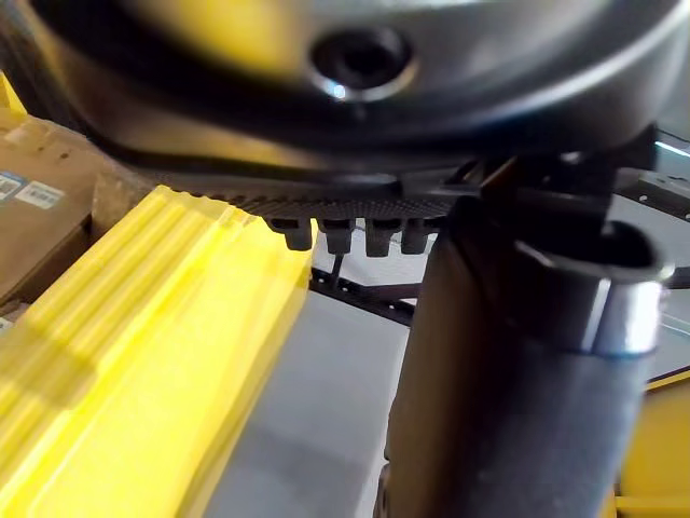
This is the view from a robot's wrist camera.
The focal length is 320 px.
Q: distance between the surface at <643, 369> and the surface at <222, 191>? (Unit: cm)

around 8.0 centimetres

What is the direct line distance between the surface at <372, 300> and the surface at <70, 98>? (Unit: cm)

around 65.7 centimetres

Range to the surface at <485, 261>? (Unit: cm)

around 5.2 centimetres

